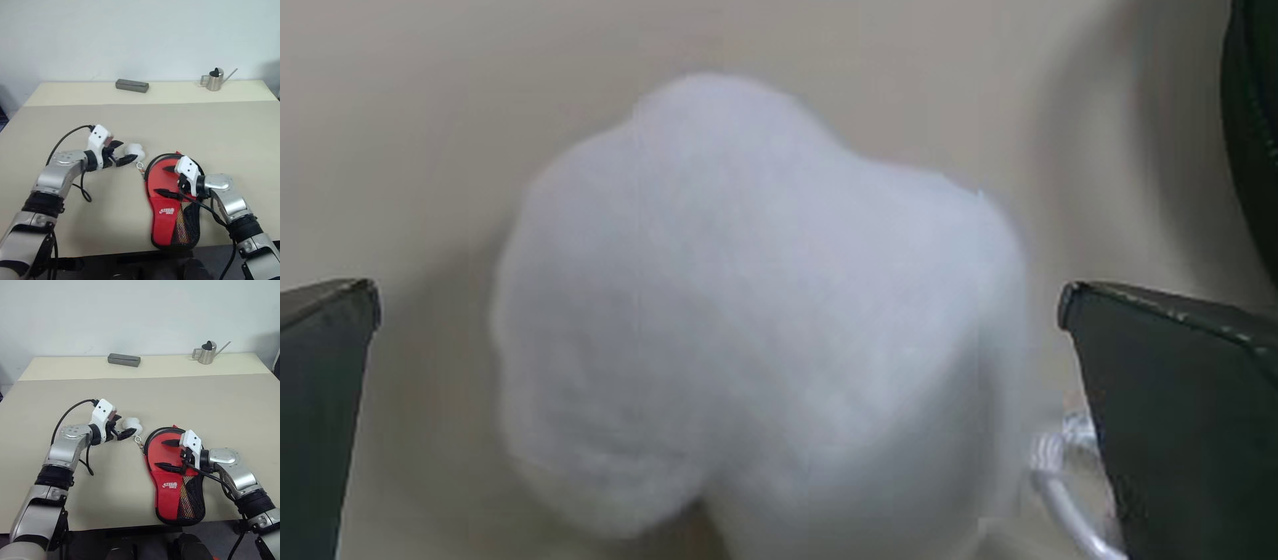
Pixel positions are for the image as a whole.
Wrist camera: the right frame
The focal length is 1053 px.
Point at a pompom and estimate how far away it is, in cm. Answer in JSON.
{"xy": [756, 330], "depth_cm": 10.2}
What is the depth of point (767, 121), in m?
0.11
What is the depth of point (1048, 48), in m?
0.18
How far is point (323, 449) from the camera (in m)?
0.09
